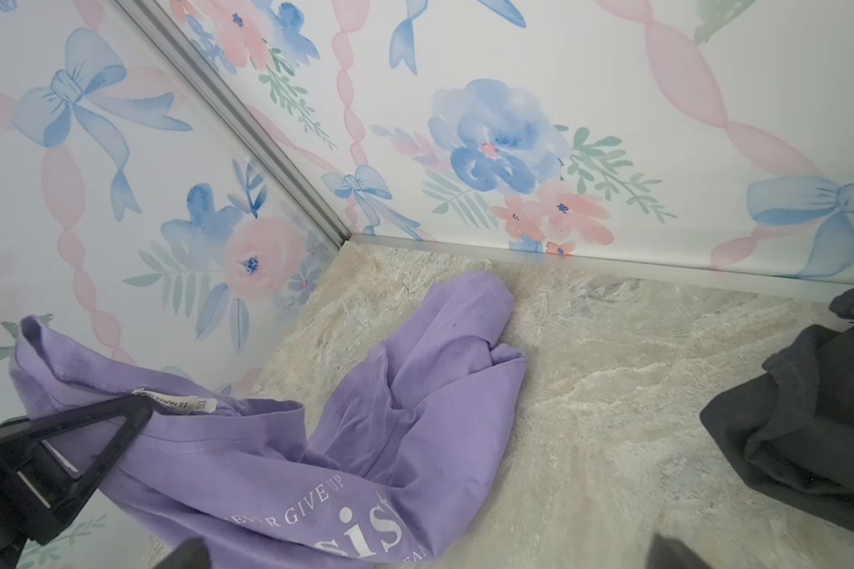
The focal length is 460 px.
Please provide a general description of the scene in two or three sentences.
A black gripper at the left edge is positioned at a purple garment with white lettering, which is lying partly on a stone-patterned surface. A second, darker piece of fabric rests at the right side. Pale decorated panels meet at a corner behind them.
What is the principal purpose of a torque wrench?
Tightening fasteners to a specified torque
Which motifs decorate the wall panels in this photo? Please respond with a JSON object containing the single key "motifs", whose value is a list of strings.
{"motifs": ["flowers", "leaves", "bows", "ribbons"]}
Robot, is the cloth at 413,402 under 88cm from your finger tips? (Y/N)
Y.
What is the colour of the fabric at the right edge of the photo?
The fabric at the right edge is dark grey, close to black.
